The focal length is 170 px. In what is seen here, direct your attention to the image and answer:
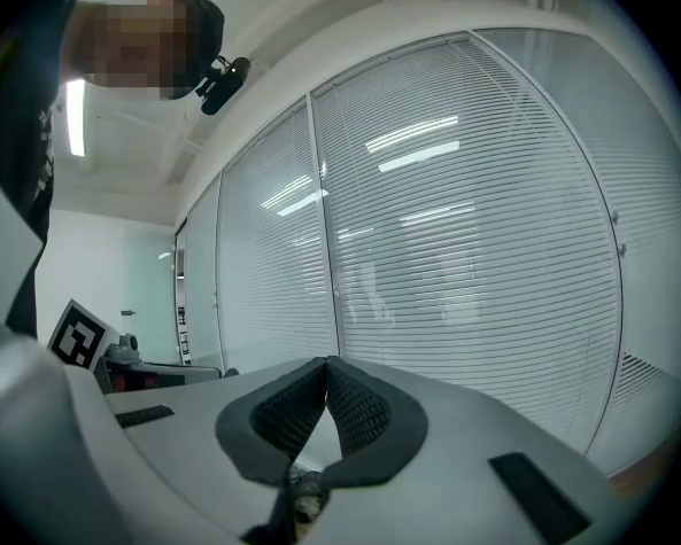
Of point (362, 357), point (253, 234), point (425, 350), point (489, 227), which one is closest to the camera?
point (489, 227)

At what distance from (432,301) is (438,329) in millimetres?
97

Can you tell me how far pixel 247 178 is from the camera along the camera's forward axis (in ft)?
3.58

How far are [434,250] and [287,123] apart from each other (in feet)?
3.94

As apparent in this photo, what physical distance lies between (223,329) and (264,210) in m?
0.98

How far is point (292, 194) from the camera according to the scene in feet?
2.77

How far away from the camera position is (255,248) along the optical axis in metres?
0.98

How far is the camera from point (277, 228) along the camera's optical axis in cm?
88.7

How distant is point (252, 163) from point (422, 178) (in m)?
1.19

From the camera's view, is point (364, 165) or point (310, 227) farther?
point (310, 227)

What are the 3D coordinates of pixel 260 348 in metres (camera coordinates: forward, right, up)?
(0.937, -0.480, -0.460)

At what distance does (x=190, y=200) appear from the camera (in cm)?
189.5

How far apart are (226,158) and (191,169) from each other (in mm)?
1828

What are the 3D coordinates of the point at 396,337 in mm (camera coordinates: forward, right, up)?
(583, 200, -231)

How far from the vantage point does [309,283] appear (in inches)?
30.23

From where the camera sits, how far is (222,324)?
117.8cm

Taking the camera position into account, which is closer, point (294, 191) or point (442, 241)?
point (442, 241)

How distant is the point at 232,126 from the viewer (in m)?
1.39

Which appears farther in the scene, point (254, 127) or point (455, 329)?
point (254, 127)

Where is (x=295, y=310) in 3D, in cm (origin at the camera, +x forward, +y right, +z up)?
(80.3, -21.3, -18.2)

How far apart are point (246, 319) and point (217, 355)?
665mm

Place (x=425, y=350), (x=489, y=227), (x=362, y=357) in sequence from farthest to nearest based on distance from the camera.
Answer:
(x=362, y=357) > (x=425, y=350) > (x=489, y=227)

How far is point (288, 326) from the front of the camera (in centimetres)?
82.4
